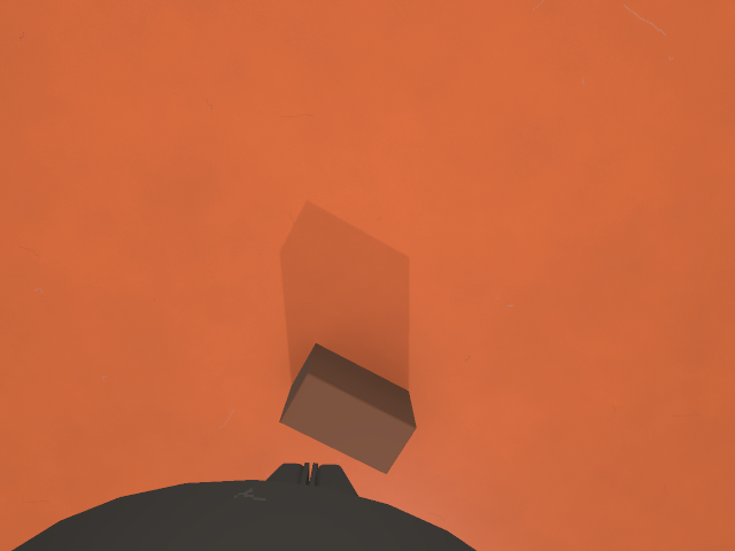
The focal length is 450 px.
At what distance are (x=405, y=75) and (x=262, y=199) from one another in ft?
0.287

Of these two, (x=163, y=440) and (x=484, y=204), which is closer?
(x=484, y=204)

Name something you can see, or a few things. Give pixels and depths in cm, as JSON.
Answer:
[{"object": "block", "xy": [349, 409], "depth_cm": 19.9}]

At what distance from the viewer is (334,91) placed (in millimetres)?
203

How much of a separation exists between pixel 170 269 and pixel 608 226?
0.216 m

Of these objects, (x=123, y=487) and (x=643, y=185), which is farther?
(x=123, y=487)

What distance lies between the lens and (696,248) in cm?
22.1

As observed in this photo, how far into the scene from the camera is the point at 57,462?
9.61 inches

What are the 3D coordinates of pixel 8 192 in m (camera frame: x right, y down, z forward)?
(-0.170, -0.040, 0.212)

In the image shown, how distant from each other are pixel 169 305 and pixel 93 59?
117 mm

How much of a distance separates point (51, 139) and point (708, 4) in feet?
0.992

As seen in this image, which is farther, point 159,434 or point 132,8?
point 159,434

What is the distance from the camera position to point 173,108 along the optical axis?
0.204 metres

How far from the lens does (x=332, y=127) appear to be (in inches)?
8.14

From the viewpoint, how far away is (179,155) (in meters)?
0.209

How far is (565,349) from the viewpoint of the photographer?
0.762 feet

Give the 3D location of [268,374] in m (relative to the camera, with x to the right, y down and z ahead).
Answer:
(-0.052, 0.052, 0.234)

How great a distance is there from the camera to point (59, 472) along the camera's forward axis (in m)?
0.246
